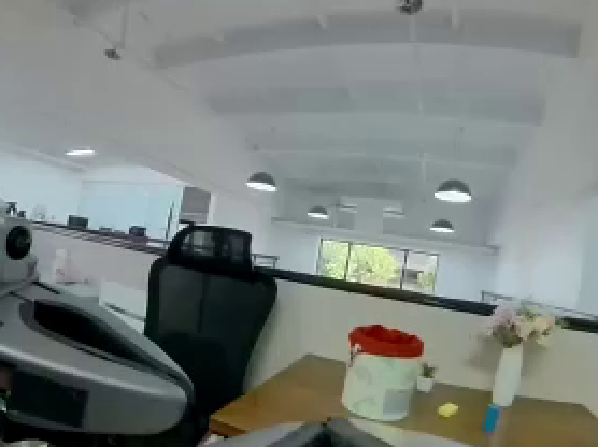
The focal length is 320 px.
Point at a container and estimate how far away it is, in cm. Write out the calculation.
Pixel: (383, 375)
Endpoints: (347, 369), (422, 378)
Apparent span = √((422 - 347)² + (378 - 369)²) = 76 px
Physical span ≈ 18.3 cm
Depth = focal length · physical span / apparent span = 320 · 18.3 / 76 = 77.1 cm
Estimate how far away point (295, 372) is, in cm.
95.4
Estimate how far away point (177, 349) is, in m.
1.094
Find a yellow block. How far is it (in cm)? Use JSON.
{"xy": [448, 409], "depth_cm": 78.4}
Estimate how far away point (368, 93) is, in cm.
413.7
